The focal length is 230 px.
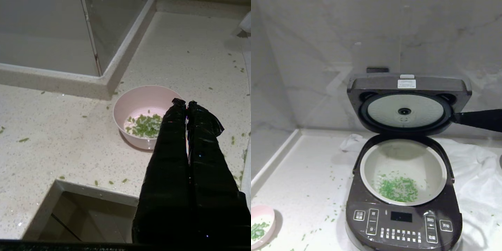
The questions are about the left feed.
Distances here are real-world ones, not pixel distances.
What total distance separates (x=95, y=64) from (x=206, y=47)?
292mm

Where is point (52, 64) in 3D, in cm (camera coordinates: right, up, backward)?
(-12.9, 11.0, -44.2)

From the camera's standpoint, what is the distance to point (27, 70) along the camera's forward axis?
46.6 centimetres

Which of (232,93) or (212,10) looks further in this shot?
(212,10)

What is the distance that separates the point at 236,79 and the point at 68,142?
35.4 cm

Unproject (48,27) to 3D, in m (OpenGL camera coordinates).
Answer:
(-0.118, 0.154, -0.386)

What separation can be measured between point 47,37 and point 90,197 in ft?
0.884

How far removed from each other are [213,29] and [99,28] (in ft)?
1.181

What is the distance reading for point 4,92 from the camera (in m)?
0.492

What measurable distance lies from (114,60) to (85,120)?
132 millimetres

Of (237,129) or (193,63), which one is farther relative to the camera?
(193,63)

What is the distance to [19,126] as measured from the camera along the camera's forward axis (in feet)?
1.408

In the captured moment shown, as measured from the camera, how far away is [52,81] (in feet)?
1.500

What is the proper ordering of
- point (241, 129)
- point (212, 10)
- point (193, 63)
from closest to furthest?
1. point (241, 129)
2. point (193, 63)
3. point (212, 10)

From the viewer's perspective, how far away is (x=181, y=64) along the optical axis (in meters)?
0.506

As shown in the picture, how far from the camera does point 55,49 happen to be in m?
0.414

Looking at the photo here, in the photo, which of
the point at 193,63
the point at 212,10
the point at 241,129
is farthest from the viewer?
the point at 212,10

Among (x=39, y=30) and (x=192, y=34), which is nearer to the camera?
(x=39, y=30)

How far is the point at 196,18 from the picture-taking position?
2.102 ft

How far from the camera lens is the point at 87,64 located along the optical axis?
0.417 meters

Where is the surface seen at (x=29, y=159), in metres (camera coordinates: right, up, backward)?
(-0.146, -0.053, -0.381)

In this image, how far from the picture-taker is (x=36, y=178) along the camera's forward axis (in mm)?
358

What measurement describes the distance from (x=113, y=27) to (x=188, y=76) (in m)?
0.178
